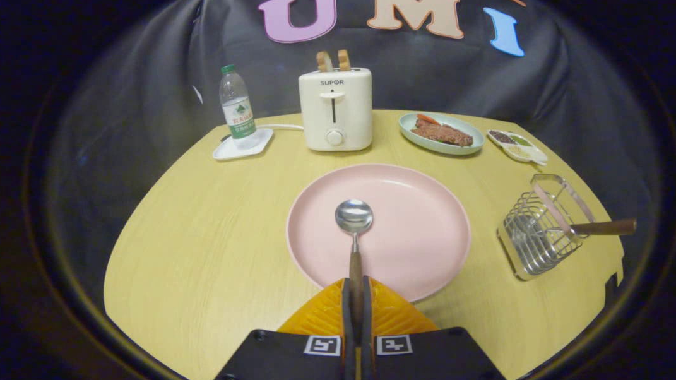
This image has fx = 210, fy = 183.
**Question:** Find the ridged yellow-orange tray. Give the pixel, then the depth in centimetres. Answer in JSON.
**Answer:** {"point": null, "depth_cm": null}

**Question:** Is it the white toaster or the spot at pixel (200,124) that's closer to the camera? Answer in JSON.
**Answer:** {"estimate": "white toaster"}

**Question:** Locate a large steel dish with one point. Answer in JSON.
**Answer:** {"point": null}

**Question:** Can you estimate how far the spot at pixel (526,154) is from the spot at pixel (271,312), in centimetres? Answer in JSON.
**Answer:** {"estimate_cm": 60.6}

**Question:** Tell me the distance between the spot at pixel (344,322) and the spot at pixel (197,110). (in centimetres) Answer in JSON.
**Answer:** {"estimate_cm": 94.5}

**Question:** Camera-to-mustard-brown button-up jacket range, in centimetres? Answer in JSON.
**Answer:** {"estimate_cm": null}

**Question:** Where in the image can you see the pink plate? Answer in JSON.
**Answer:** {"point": [418, 242]}

